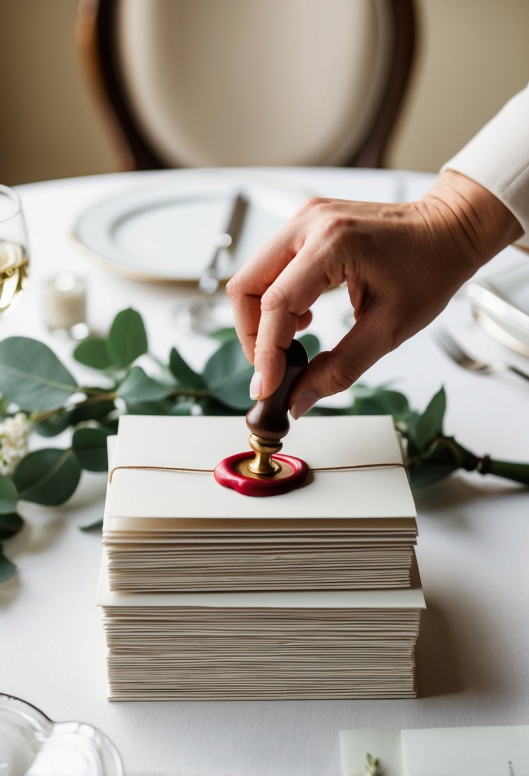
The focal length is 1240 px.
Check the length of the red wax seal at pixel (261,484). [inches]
1.6 inches
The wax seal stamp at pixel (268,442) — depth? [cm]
56.8 centimeters
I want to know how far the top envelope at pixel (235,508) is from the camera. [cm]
53.9 centimeters
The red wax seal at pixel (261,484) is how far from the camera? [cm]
54.9 centimeters
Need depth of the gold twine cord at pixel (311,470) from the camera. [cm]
57.3 centimeters
